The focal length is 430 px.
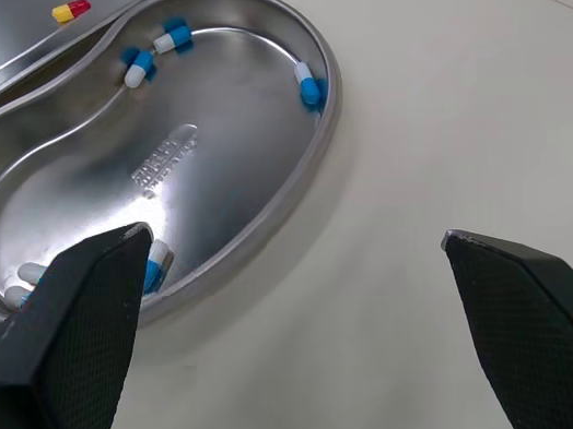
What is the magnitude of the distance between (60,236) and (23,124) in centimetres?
5.0

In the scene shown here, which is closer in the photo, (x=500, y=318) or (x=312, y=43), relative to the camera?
(x=500, y=318)

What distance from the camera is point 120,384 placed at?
78mm

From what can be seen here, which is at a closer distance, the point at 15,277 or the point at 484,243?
the point at 484,243

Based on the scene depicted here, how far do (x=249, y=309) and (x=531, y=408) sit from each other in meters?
0.10

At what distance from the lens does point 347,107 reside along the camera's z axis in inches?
8.04

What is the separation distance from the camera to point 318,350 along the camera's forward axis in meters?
0.15

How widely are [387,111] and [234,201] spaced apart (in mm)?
87

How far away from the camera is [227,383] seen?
0.15m

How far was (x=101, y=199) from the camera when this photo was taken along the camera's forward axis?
177 millimetres

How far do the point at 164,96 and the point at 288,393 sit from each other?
0.470 feet

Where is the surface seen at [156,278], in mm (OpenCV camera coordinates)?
(-48, 24, 156)

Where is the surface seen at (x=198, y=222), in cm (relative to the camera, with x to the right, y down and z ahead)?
(-3.6, 0.3, 17.2)

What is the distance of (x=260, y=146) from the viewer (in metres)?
0.19

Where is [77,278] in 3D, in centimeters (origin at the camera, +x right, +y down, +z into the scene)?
(-3.3, 1.0, 6.6)

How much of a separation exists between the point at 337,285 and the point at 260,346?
37 mm

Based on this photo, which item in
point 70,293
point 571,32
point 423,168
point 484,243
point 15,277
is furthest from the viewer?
point 571,32

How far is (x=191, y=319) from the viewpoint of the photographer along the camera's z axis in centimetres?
15.5

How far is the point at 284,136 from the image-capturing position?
19.1cm

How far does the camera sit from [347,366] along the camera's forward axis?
0.490 feet

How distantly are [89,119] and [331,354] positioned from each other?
0.480ft

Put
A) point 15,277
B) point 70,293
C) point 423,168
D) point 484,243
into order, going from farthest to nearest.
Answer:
point 423,168, point 15,277, point 484,243, point 70,293
